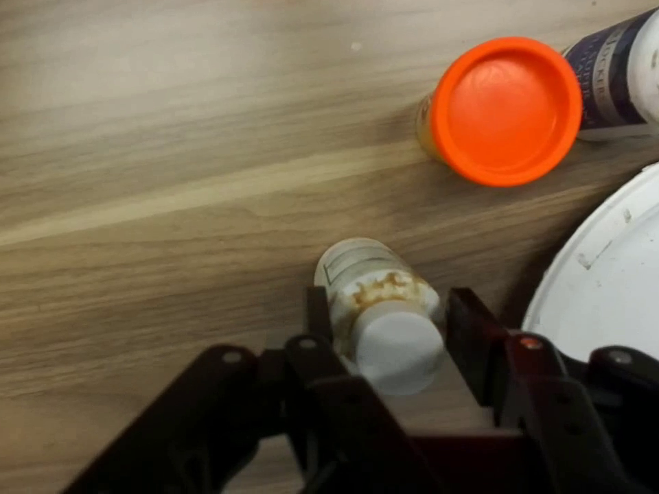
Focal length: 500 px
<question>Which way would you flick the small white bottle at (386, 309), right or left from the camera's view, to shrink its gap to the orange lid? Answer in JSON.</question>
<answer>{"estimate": "right"}</answer>
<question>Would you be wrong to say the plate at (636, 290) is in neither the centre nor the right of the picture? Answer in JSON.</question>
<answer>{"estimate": "yes"}</answer>
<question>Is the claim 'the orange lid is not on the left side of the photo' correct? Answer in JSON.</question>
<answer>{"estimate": "yes"}</answer>
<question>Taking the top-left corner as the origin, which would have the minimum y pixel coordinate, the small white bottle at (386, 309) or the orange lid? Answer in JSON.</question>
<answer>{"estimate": "the orange lid"}</answer>
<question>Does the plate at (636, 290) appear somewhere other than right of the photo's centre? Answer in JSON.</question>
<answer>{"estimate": "no"}</answer>
